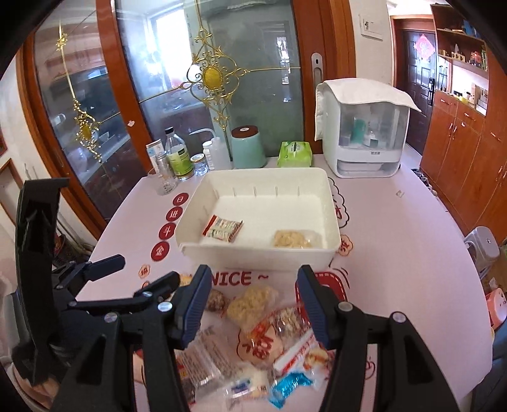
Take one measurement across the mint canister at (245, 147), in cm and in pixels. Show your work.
Actual size ≈ 9.9 cm
Edges: (231, 149), (262, 145)
Size in pixels = sqrt((262 - 231)^2 + (149 - 145)^2) = 31 px
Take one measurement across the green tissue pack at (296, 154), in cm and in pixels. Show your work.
Actual size ≈ 10.6 cm
Edges: (278, 154), (312, 154)
Size in pixels = 312 - 278 = 34 px
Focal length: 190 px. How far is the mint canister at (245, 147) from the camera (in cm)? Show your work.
Distance = focal length * actual size / size in pixels = 190 * 9.9 / 31 = 60.7 cm
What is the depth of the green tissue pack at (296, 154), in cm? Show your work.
Distance = focal length * actual size / size in pixels = 190 * 10.6 / 34 = 59.2 cm
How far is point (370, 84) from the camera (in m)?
0.359
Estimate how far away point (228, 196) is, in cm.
55.4
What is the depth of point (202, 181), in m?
0.486
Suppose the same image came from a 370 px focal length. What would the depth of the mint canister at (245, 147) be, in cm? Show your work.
Distance = focal length * actual size / size in pixels = 370 * 9.9 / 31 = 118.2 cm
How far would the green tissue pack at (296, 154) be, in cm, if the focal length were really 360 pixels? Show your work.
Distance = focal length * actual size / size in pixels = 360 * 10.6 / 34 = 112.2 cm
